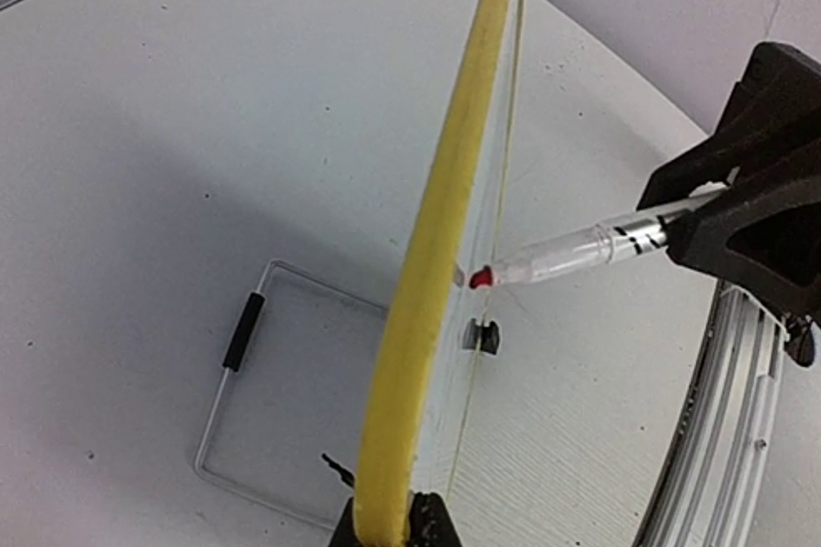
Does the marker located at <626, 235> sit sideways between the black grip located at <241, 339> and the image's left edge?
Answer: no
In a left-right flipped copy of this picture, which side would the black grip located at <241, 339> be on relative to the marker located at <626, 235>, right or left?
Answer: right
